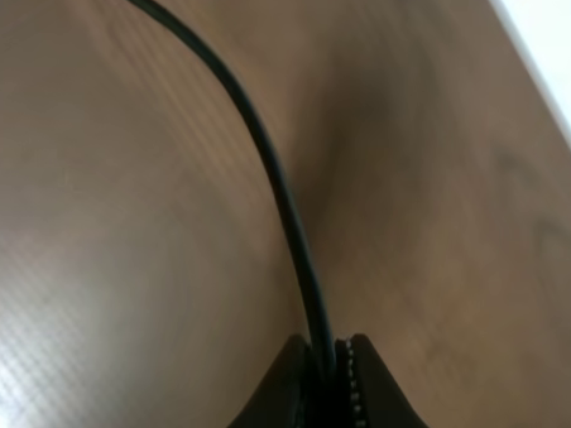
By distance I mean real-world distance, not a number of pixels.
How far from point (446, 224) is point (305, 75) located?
18.6 cm

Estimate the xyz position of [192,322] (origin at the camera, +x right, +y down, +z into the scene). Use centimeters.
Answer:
(-6.6, 7.9, 30.6)

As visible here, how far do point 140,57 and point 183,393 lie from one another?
243 millimetres

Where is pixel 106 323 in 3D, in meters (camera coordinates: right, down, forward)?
(-0.120, 0.074, 0.291)

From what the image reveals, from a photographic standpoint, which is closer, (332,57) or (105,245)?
(105,245)

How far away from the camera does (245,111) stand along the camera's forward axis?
32.5 centimetres

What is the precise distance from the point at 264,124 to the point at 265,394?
28.0cm

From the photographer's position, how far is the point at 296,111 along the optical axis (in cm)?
33.6

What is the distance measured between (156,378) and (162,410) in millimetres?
24

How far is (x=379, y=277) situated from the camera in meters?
0.35

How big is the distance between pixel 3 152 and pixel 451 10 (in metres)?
0.39

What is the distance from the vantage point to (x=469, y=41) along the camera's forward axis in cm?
39.0

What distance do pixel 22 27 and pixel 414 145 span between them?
307mm

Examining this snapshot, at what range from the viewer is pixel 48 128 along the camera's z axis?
0.944 ft

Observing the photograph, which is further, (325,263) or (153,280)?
(325,263)

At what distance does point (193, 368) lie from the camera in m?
0.30

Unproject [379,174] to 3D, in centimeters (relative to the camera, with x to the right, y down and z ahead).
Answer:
(8.3, -3.4, 35.4)

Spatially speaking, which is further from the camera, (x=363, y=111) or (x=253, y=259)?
(x=363, y=111)

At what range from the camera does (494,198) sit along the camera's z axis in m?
0.39

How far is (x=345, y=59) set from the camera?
35.1 cm

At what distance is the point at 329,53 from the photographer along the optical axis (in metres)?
0.35
